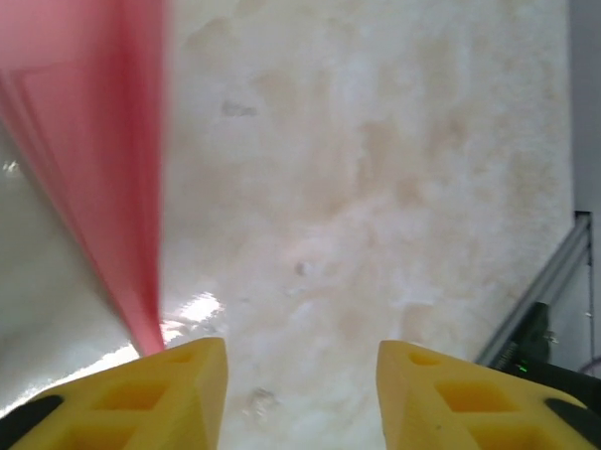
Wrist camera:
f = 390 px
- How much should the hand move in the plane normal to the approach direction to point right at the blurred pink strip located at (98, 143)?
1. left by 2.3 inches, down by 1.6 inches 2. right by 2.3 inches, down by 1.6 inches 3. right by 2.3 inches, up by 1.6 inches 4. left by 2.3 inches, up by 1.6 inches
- 4
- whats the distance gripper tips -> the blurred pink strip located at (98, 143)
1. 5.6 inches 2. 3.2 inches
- 2
